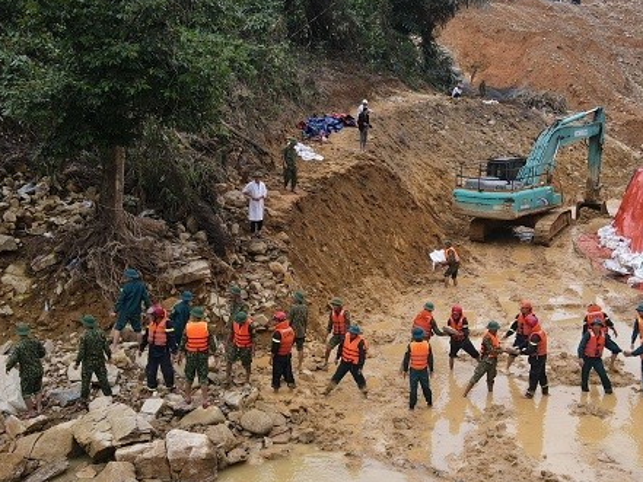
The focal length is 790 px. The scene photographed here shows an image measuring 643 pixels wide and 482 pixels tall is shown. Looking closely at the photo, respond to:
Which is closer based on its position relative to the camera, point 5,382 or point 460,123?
point 5,382

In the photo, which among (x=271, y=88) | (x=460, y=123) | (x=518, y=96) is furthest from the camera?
(x=518, y=96)

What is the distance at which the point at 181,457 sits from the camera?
8.65m

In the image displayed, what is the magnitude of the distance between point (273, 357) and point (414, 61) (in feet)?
65.9

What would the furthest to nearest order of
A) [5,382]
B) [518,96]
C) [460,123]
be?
[518,96] > [460,123] > [5,382]

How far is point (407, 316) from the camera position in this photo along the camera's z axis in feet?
47.2

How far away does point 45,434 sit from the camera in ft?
29.6

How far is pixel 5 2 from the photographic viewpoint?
1390 cm

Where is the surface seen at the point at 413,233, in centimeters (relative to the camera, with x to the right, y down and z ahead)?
(207, -17, 1775)

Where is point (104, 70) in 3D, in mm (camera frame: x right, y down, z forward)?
(-2790, -2197, 10234)

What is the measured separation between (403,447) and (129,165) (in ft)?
21.0

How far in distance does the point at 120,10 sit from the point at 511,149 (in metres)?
17.5

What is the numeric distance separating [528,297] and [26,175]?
9465mm

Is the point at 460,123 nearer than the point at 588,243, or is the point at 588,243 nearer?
the point at 588,243

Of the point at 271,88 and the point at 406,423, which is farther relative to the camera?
the point at 271,88

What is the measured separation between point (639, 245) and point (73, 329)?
12490 mm

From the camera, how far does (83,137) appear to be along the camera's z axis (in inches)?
420

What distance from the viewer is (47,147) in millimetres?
11067

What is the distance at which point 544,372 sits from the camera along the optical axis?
1091 centimetres

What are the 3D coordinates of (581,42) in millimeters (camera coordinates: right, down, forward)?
(13288, -10148, 39838)

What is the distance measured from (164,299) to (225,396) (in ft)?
6.93

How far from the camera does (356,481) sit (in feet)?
28.8

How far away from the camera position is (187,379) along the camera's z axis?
10123mm
